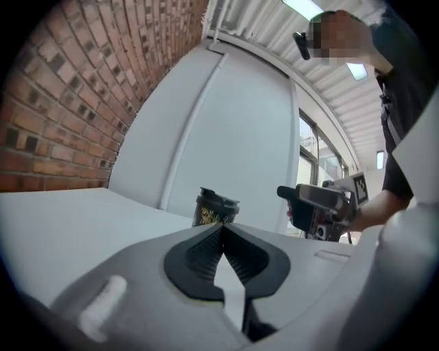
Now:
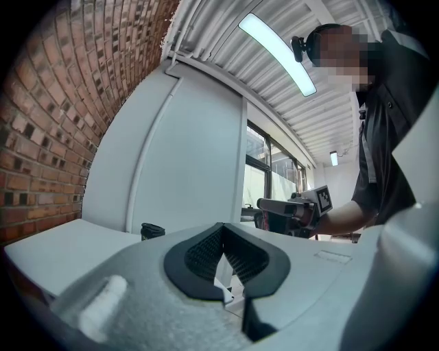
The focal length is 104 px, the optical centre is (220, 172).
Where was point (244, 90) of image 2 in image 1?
[291, 71]
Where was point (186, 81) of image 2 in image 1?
[231, 57]
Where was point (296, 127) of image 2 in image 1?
[344, 117]
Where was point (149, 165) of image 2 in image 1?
[196, 135]
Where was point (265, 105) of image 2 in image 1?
[313, 89]
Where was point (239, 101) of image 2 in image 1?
[286, 81]
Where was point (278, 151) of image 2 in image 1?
[324, 144]
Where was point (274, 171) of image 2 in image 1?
[321, 167]
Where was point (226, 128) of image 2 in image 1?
[277, 106]
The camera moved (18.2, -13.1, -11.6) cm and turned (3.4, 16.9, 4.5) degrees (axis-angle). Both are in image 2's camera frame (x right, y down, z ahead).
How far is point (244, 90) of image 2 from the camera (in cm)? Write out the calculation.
Match in image 1: (291, 71)
Lens distortion: too large to triangulate
Estimated depth ≈ 135.1 cm
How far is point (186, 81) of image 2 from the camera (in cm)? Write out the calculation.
Match in image 1: (231, 57)
Lens distortion: too large to triangulate
Estimated depth ≈ 97.6 cm
